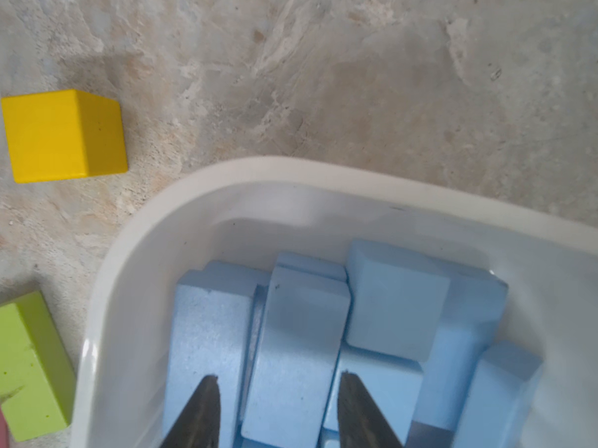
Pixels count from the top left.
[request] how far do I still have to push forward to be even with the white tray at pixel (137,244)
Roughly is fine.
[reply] 1 centimeter ahead.
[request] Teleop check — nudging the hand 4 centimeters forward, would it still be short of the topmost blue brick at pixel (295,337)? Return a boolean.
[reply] false
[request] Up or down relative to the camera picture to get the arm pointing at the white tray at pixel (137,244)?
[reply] Move the hand up.
